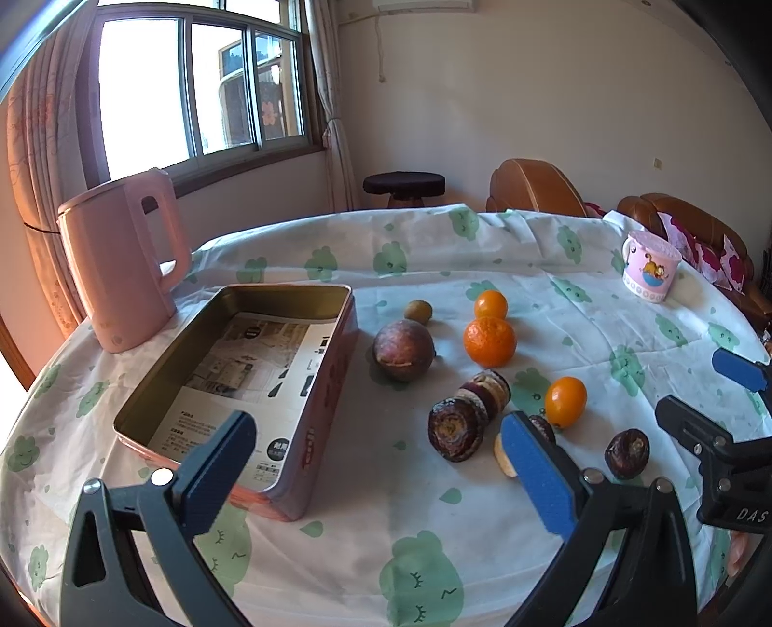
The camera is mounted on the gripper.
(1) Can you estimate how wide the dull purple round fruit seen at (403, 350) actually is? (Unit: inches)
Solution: Around 1.8in, I'd say.
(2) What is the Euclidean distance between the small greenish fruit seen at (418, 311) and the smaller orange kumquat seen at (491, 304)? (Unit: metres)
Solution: My estimate is 0.073m.
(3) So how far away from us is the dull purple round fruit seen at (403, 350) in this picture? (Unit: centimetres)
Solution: 21.1cm.
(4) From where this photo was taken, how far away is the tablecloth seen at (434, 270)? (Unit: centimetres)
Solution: I'd say 37.9cm.
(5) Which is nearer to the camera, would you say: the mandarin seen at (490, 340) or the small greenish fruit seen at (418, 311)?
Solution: The mandarin is in front.
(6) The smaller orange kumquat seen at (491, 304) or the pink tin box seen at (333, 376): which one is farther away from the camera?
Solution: The smaller orange kumquat is further.
